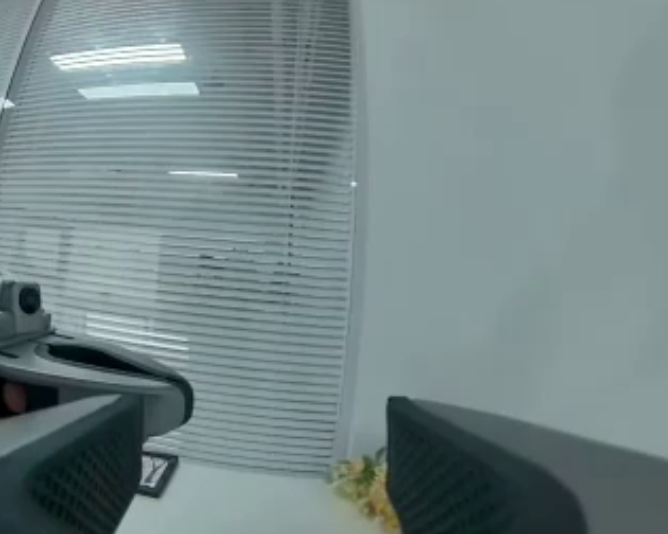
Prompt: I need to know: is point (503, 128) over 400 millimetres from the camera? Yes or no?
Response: Yes.

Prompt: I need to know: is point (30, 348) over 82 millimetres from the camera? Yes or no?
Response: Yes.

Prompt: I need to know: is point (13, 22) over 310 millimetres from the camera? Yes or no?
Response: Yes.

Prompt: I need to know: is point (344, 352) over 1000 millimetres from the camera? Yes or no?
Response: No.

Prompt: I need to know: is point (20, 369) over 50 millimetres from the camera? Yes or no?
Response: Yes.

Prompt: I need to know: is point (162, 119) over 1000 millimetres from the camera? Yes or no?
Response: No.

